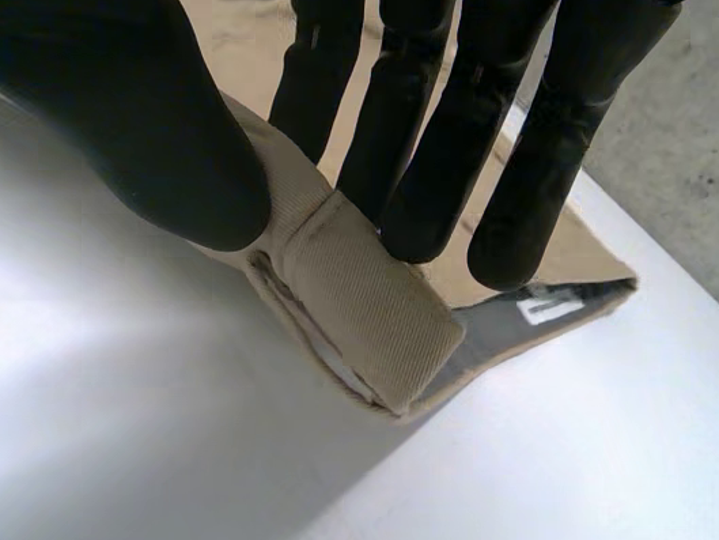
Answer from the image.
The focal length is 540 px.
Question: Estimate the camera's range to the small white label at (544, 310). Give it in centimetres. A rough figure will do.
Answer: About 34cm

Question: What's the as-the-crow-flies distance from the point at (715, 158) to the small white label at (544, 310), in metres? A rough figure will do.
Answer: About 0.35m

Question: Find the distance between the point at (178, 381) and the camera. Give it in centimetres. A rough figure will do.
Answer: About 18cm

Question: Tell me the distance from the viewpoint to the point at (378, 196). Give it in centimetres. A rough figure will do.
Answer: About 14cm

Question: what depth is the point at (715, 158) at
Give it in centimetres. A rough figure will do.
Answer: About 56cm

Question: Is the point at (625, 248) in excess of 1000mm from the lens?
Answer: No

